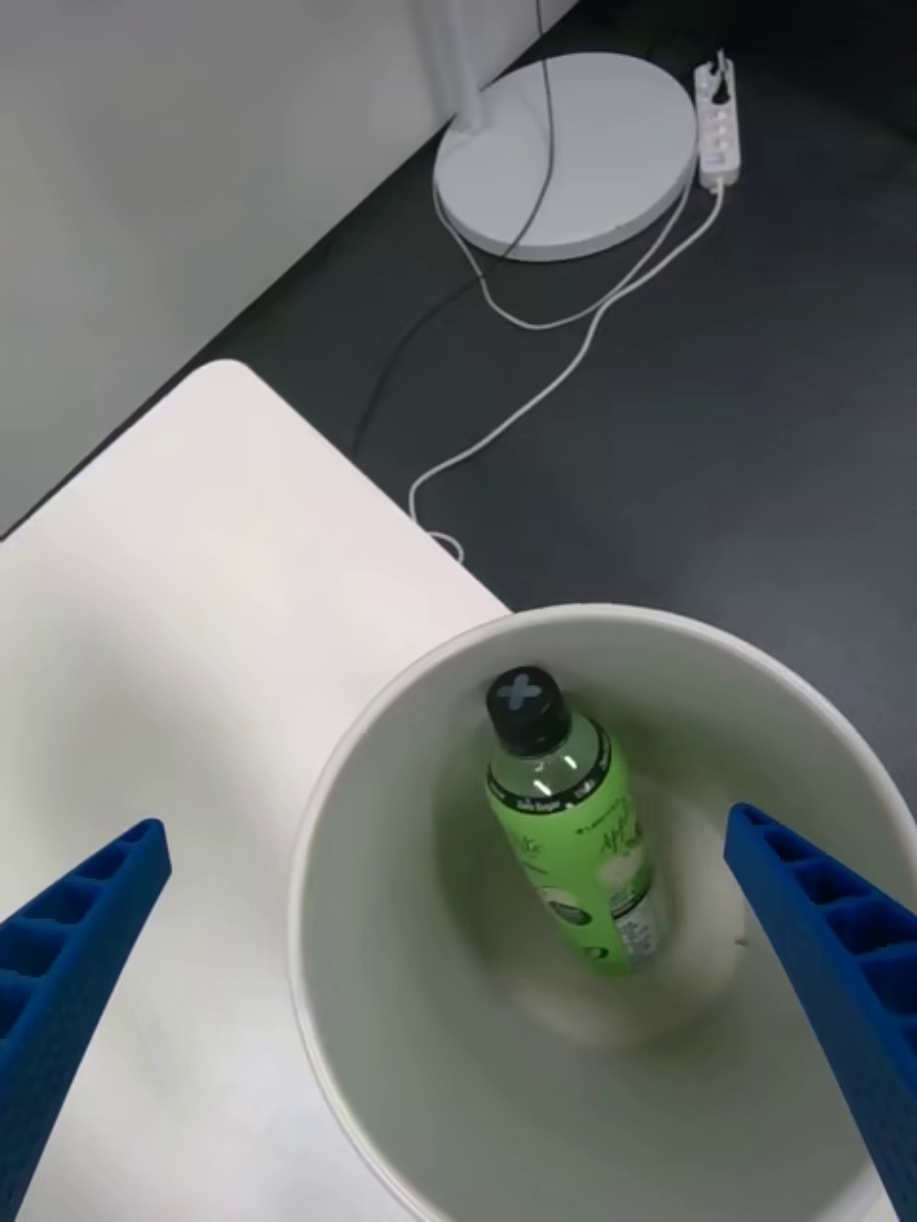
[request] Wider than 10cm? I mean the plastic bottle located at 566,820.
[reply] No
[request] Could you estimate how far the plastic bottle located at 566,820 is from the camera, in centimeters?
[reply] 31cm
